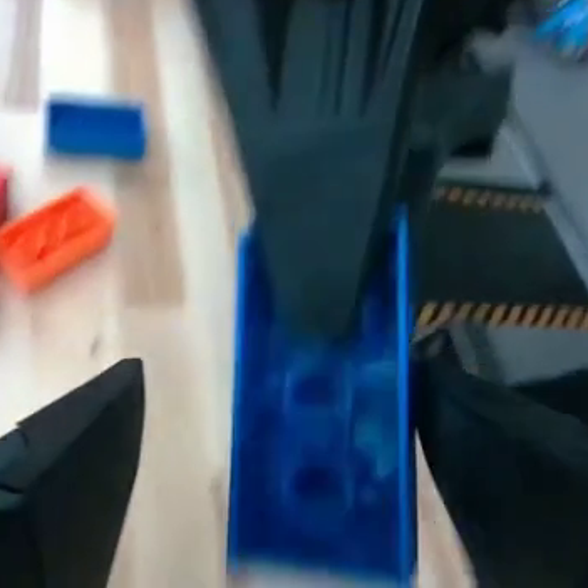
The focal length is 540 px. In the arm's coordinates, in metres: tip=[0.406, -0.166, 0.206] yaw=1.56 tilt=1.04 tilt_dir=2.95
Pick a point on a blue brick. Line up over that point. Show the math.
Blue brick: at (322, 438)
Going straight down, the gripper lands at: (276, 385)
Gap right in the picture ≈ 0.003 m
Gap up in the picture ≈ -0.016 m
Picture right, in the arm's axes = (cos(yaw), sin(yaw)) = (cos(1.56), sin(1.56)) = (0.011, 1.000)
Picture up, in the arm's axes = (-sin(yaw), cos(yaw)) = (-1.000, 0.011)
Move = gap right * picture right + gap up * picture up = 0.003 * (0.011, 1.000) + (-0.016) * (-1.000, 0.011) = (0.016, 0.003) m
New position = tip + move = (0.406, -0.166) + (0.016, 0.003) = (0.422, -0.163) m
Length of the move = sqrt(0.016^2 + 0.003^2) = 0.016 m
Lined up before moving (within 0.02 m)? 0.016 < 0.02, so yes
